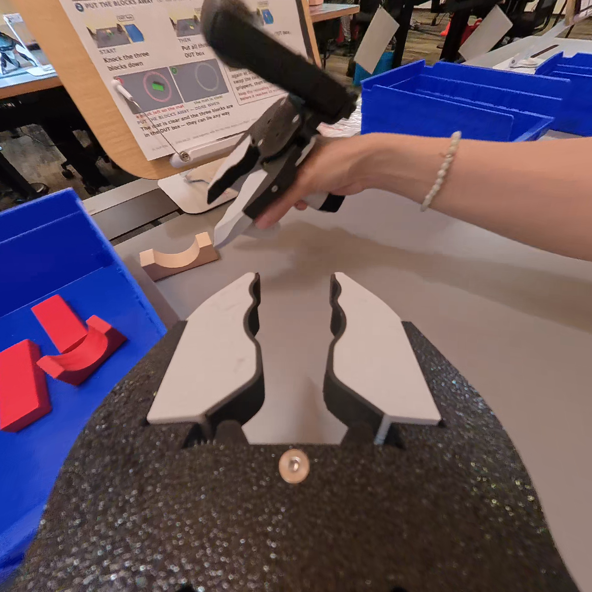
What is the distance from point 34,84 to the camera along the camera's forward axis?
0.981 metres

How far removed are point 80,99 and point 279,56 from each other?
243mm

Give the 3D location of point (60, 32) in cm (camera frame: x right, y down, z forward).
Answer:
(-23.5, -26.4, 24.8)

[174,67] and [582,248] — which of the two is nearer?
[582,248]

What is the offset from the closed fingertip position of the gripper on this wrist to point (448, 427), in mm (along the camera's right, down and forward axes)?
(37, 42, -84)

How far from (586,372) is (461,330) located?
0.108 meters

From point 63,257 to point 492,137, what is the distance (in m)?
0.625

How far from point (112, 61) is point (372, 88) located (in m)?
0.416

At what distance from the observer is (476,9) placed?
289.8cm

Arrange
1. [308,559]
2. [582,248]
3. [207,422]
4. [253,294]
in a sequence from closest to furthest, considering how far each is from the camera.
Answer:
[308,559], [207,422], [253,294], [582,248]

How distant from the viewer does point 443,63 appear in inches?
20.74

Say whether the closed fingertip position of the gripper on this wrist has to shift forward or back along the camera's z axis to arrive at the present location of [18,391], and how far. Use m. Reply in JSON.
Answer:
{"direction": "forward", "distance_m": 0.090}

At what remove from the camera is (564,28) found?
78.2 centimetres

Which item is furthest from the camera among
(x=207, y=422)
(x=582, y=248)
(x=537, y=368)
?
(x=537, y=368)

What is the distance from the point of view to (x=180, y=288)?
32.4cm

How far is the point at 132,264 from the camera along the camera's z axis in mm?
355

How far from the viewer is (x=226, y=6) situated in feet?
0.493

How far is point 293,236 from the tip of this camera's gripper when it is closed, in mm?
244

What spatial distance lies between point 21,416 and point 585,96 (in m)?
1.060

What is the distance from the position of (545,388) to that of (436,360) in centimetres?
24.8

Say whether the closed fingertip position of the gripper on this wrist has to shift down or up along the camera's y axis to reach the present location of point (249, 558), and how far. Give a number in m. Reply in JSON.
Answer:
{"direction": "down", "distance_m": 0.051}

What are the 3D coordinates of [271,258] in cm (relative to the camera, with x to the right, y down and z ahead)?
(-3.4, -5.3, 34.8)

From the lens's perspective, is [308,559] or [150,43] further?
[150,43]

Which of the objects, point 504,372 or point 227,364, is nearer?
point 227,364

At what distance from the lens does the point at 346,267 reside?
33.0 cm

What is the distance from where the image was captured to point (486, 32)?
285.9 centimetres

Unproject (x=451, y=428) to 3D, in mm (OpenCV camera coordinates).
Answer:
(37, 32, 59)
